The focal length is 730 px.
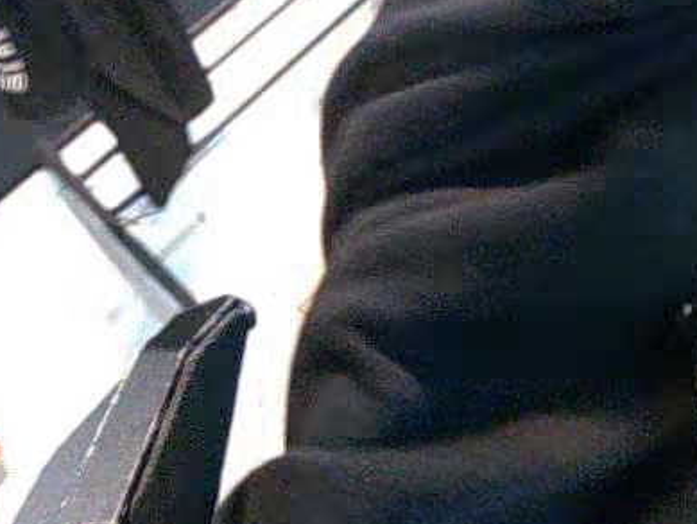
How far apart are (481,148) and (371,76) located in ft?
0.074

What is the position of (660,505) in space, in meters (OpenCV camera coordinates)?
(0.041, 0.032, 0.095)

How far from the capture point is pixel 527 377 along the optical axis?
0.099 m

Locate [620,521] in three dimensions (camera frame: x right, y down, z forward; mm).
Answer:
(36, 34, 94)

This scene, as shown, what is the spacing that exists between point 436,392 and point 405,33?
52 mm

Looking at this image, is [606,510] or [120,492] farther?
[606,510]

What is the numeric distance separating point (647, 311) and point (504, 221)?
0.077ft

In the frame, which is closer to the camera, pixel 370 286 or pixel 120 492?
pixel 120 492

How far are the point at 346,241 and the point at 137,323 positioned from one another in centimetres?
95.7

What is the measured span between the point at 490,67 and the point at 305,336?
0.169 feet

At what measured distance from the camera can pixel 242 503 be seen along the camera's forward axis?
106 mm

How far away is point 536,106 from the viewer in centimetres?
9.9

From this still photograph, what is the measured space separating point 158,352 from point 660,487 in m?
0.068

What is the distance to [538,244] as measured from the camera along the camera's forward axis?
94mm

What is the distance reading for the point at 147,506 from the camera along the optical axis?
0.246ft

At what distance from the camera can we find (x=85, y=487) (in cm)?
7.4

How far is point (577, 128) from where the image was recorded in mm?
98

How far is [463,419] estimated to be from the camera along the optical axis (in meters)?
0.101

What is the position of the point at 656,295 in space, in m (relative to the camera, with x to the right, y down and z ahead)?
(0.042, 0.004, 0.096)

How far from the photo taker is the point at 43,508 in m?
0.072
